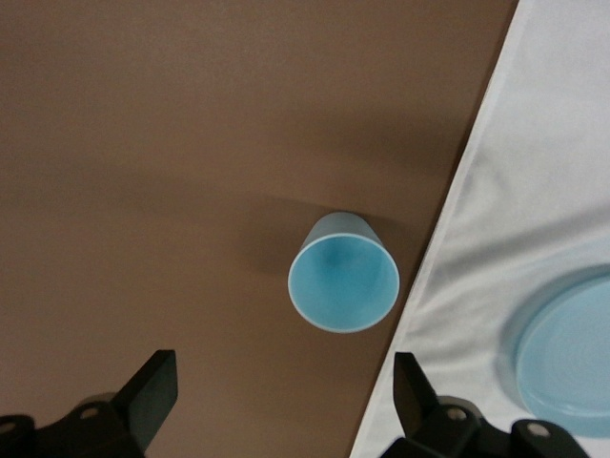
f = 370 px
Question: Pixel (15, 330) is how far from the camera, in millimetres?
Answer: Approx. 386 millimetres.

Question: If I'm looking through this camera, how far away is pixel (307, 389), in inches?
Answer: Approx. 15.5 inches.

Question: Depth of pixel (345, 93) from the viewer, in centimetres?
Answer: Approx. 29.1 centimetres.

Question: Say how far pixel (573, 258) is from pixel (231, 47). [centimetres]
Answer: Approx. 34.2 centimetres.

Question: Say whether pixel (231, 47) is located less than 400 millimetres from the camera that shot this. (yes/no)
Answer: Yes.

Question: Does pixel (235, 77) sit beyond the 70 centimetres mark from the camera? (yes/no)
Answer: No.

